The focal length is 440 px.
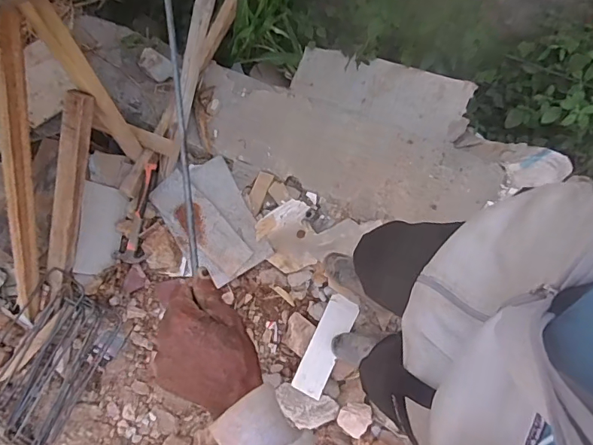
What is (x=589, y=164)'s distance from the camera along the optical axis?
6.134ft

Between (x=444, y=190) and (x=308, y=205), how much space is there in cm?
47.0

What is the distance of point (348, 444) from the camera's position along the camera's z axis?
130.5cm

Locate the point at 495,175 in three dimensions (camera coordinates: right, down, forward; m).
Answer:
(0.696, -0.163, 1.592)

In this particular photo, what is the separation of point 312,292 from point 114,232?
0.689m

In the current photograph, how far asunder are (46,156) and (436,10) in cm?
150.5

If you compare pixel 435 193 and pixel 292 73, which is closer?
pixel 435 193

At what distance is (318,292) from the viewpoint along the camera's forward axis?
1.459 meters

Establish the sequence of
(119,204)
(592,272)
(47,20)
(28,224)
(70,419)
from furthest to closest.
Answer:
(119,204) → (70,419) → (28,224) → (47,20) → (592,272)

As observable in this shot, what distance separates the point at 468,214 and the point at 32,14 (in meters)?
1.349

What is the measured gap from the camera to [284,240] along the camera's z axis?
147.6cm

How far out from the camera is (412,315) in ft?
1.567

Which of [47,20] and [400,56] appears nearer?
[47,20]

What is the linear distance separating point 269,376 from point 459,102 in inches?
54.00

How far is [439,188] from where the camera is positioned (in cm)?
155.3

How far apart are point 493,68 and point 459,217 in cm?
81.1

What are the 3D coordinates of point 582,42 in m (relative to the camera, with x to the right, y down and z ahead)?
(1.047, -0.660, 1.689)

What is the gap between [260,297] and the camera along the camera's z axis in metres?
1.460

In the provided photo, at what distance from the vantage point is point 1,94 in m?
0.906

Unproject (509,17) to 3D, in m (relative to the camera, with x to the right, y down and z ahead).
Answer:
(0.797, -0.767, 1.711)

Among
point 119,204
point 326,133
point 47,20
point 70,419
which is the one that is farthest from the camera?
point 326,133

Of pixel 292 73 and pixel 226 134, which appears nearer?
pixel 226 134

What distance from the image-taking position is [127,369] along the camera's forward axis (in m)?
1.349
